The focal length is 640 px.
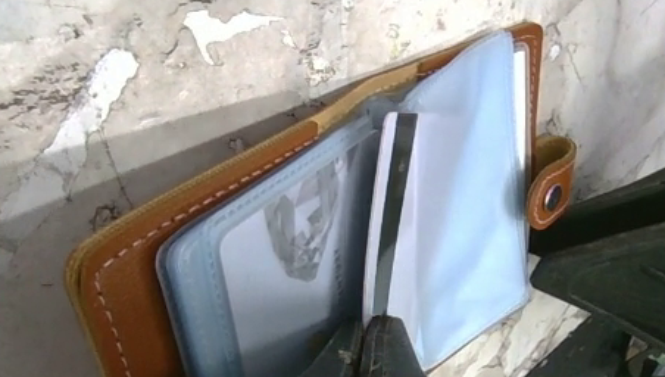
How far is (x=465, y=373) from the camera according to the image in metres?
0.239

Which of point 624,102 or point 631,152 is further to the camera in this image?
point 631,152

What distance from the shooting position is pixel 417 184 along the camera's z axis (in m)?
0.155

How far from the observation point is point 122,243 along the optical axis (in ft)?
0.335

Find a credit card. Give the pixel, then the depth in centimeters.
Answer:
(384, 205), 13.9 centimeters

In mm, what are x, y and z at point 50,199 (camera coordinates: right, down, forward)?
(-46, 2, 109)

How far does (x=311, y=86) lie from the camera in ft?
0.464

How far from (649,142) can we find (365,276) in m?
0.226

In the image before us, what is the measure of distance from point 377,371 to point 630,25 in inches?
8.08

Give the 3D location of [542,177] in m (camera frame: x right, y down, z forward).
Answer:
(0.066, -0.003, 0.197)

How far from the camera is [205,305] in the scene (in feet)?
0.358

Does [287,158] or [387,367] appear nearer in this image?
[387,367]

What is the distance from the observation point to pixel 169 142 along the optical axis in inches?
4.78

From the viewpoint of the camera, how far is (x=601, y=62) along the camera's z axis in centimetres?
23.9

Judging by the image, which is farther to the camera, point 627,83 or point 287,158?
point 627,83

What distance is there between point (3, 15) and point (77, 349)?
59 mm

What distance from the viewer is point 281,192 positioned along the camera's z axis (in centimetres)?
12.2

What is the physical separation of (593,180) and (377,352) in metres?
0.190
